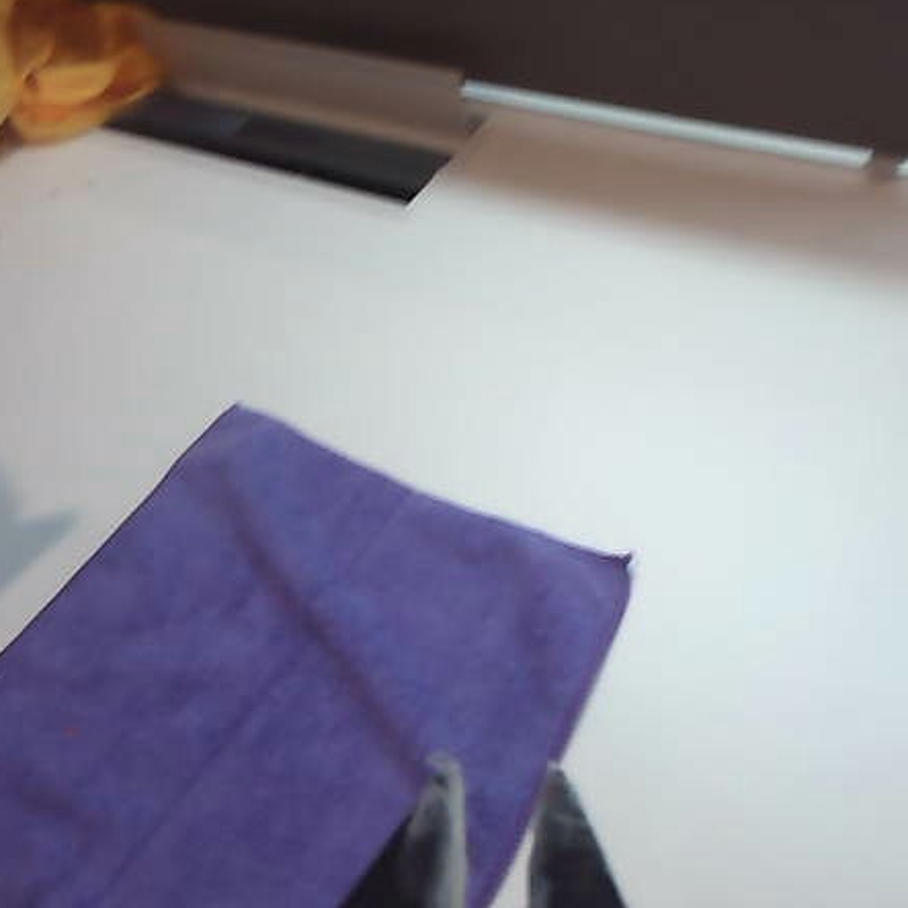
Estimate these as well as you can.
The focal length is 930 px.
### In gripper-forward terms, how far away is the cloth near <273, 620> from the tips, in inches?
11.6 in forward.

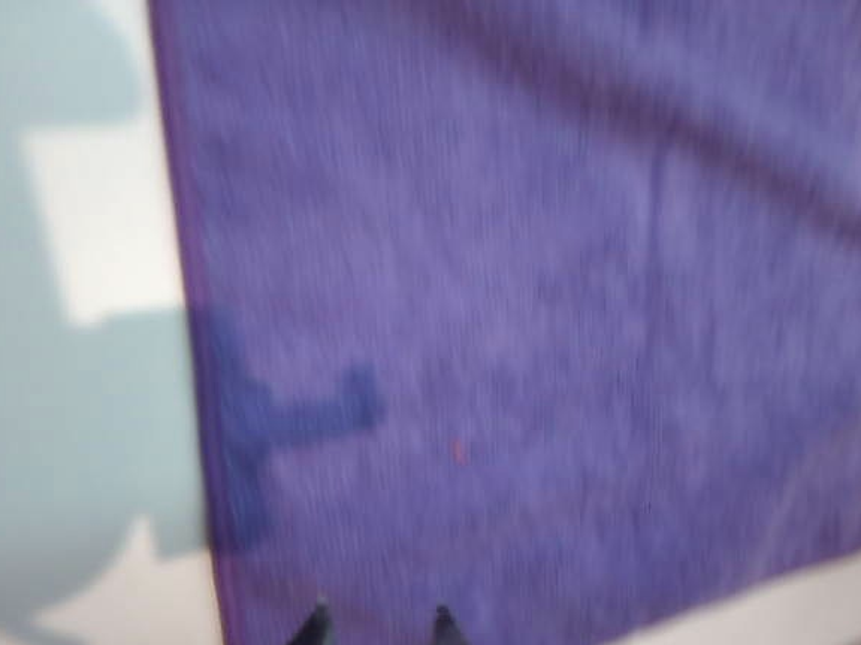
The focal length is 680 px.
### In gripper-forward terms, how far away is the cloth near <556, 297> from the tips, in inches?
5.1 in forward.

